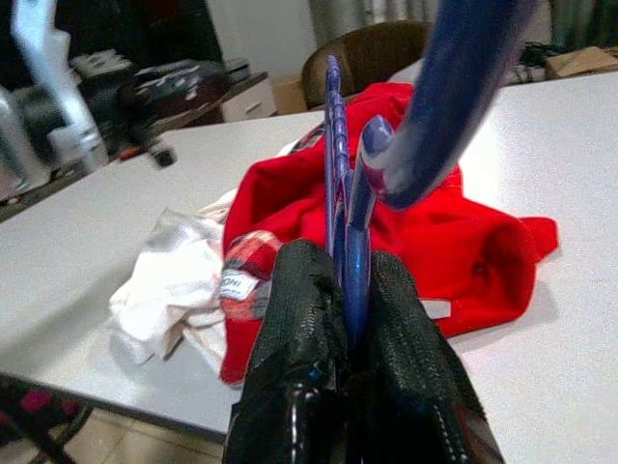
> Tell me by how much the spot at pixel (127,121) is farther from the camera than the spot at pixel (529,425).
64 mm
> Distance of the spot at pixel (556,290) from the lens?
263 mm
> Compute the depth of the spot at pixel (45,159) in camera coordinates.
234 mm
